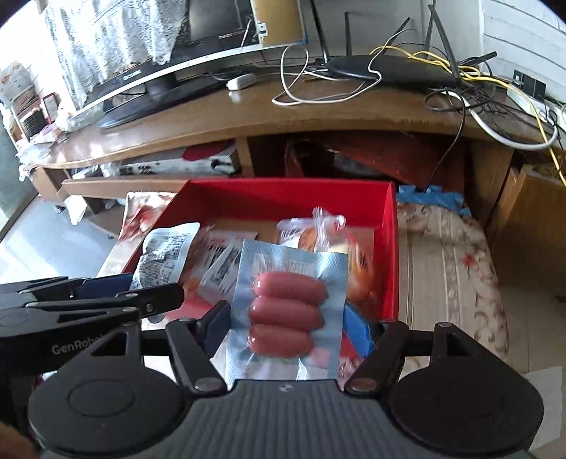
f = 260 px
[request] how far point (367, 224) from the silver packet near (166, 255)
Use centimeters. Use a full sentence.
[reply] The vector from point (367, 224) to the silver packet near (166, 255) has a length of 24.6 centimeters.
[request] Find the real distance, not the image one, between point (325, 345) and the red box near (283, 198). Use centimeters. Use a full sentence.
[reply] Going straight from point (325, 345) to the red box near (283, 198) covers 23.6 centimeters.
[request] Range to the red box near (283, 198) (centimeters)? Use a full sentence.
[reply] The depth at the red box near (283, 198) is 33.4 centimeters.
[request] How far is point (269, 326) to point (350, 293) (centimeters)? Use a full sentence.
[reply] The real-world distance between point (269, 326) and point (350, 293) is approximately 11.8 centimeters.
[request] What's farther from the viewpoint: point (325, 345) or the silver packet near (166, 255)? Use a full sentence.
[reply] Between point (325, 345) and the silver packet near (166, 255), the one lying at greater depth is the silver packet near (166, 255).
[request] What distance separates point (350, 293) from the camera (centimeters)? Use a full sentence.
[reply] As far as I can tell, point (350, 293) is 23.0 centimeters from the camera.
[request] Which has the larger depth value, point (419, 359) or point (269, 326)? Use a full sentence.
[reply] Of point (419, 359) and point (269, 326), the more distant from the viewpoint is point (419, 359).
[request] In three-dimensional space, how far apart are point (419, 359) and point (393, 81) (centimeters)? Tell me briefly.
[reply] From point (419, 359) to point (393, 81) it is 37.5 centimeters.
